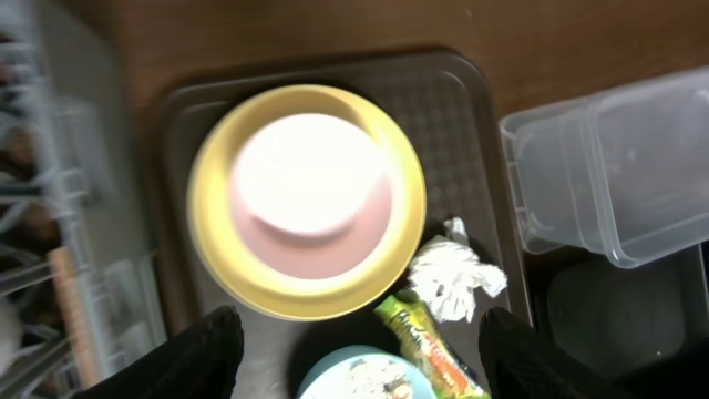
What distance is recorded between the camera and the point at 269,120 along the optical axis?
28.3 cm

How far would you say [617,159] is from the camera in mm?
373

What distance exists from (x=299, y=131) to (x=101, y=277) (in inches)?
6.54

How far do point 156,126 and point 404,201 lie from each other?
204 mm

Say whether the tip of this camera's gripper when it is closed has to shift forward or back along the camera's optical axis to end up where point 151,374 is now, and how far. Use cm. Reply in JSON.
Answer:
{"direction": "back", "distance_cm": 3.3}

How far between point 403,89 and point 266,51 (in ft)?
0.395

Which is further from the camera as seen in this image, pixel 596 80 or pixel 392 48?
pixel 596 80

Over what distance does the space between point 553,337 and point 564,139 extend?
0.195 meters

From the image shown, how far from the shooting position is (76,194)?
18.6cm

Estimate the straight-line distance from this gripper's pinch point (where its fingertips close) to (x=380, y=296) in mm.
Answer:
229

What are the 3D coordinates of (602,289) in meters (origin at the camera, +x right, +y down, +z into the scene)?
(0.258, 0.095, 0.377)

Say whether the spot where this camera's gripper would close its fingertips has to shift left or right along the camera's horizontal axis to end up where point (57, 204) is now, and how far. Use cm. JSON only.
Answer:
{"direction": "left", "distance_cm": 14.7}

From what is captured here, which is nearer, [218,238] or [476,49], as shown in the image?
[218,238]

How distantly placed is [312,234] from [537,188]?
0.670 feet

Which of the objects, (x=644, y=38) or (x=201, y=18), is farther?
(x=644, y=38)

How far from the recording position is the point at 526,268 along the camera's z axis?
0.348m

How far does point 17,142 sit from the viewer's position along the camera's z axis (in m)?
0.242

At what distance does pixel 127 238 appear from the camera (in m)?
0.229

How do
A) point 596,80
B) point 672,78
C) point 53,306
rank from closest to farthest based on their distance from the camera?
point 53,306 → point 672,78 → point 596,80

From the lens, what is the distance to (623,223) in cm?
30.9

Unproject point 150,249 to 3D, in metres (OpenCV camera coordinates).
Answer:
(-0.149, 0.036, 0.257)

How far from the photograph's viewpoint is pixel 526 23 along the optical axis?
1.159ft

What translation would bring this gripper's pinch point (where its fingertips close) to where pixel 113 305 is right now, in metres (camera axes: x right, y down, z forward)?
(-0.138, 0.026, 0.107)

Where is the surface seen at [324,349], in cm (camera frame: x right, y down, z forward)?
(-2.9, 12.7, 30.6)

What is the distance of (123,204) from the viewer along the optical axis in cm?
23.1

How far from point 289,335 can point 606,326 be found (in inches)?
13.14

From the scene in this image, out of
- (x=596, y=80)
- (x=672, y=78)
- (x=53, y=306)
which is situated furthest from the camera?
(x=596, y=80)
